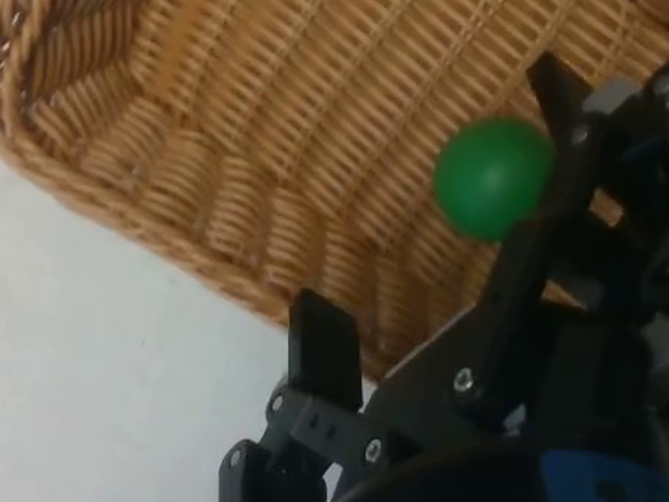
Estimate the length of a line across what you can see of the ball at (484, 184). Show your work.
Actual span: about 4.5 cm
Edges: (462, 235), (515, 118)
Span in the image = sqrt((515 - 462)^2 + (235 - 118)^2) = 128 px
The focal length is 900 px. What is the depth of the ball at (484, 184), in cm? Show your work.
Distance = focal length * actual span / span in the image = 900 * 4.5 / 128 = 31.6 cm
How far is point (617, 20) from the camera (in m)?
0.32
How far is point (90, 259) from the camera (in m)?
0.39
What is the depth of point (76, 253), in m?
0.39
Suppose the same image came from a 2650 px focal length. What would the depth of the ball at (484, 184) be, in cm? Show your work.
Distance = focal length * actual span / span in the image = 2650 * 4.5 / 128 = 93.2 cm
